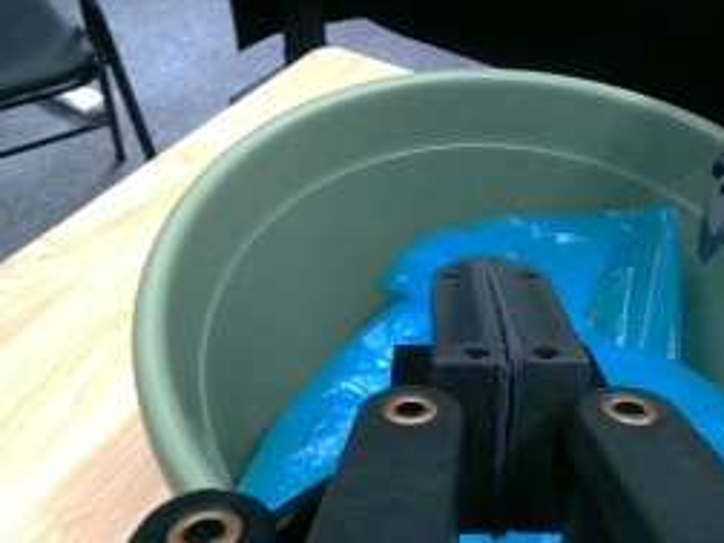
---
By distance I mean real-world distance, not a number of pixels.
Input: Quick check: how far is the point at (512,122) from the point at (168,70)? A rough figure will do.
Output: approx. 176 centimeters
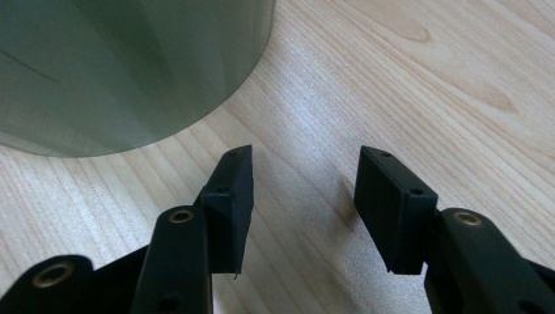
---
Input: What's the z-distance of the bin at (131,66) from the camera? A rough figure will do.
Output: approx. 8 centimeters
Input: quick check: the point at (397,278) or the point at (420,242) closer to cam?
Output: the point at (420,242)
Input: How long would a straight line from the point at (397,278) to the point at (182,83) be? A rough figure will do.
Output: approx. 10 centimeters
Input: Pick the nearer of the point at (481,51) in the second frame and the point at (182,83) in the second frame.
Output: the point at (182,83) in the second frame
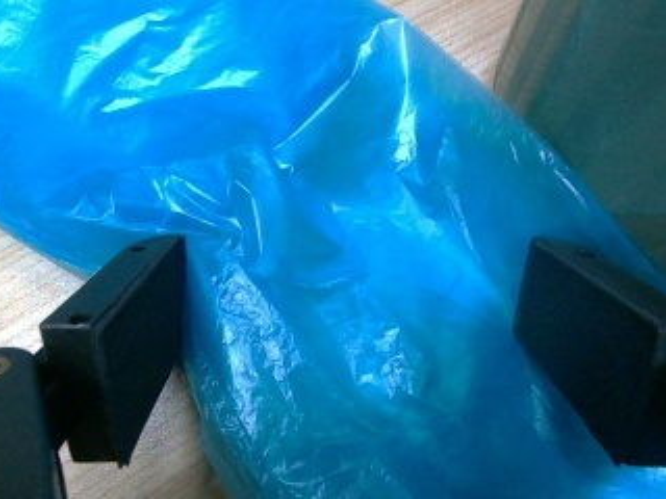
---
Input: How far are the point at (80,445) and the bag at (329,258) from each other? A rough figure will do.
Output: approx. 5 centimeters
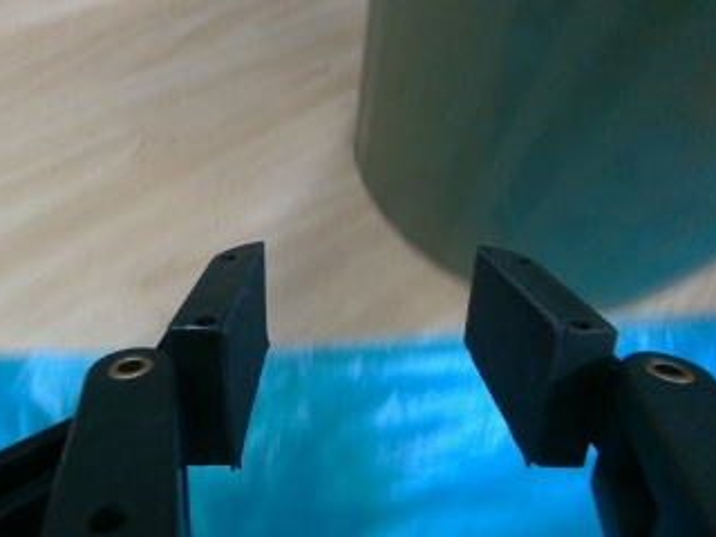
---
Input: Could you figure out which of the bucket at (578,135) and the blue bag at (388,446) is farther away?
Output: the blue bag
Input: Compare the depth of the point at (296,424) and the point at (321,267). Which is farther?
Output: the point at (321,267)
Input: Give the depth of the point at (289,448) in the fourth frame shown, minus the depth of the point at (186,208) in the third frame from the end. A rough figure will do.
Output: 8 centimeters
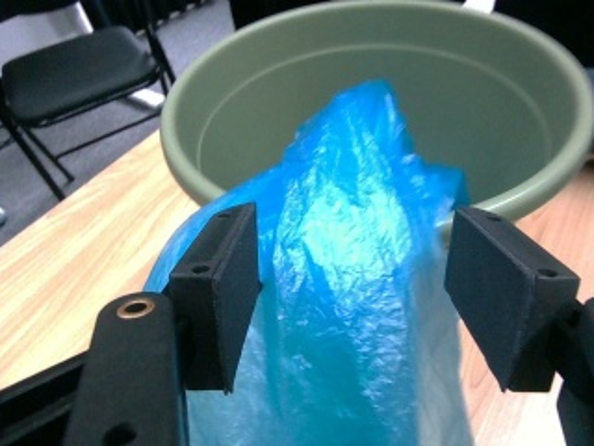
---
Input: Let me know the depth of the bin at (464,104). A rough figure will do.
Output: approx. 28 centimeters
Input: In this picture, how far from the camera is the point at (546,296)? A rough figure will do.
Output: approx. 7 centimeters
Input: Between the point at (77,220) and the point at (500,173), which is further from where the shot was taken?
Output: the point at (77,220)
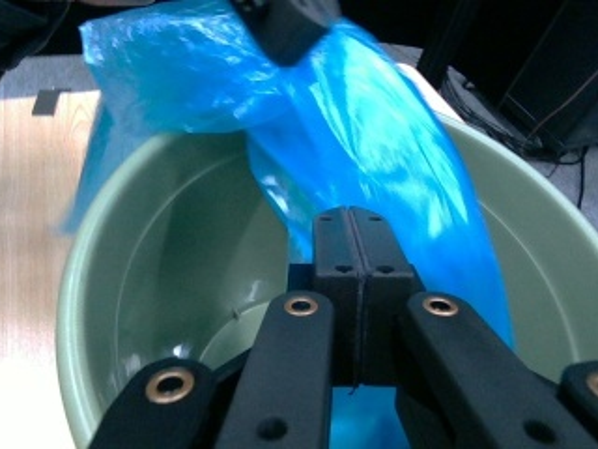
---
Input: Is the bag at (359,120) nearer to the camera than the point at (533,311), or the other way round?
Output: the bag at (359,120)
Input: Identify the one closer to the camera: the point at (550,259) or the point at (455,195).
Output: the point at (455,195)
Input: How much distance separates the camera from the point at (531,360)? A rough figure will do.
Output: approx. 19 centimeters
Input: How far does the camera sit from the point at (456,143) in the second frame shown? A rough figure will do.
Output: approx. 12 centimeters
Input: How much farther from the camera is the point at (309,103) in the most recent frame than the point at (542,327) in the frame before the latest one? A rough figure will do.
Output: 8 centimeters
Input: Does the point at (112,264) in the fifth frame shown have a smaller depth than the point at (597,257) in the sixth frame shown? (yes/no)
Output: no
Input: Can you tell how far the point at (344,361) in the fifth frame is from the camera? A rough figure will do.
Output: approx. 10 centimeters
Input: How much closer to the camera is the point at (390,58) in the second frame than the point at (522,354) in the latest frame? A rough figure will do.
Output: 6 centimeters
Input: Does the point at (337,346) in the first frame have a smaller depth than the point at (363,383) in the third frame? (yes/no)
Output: no
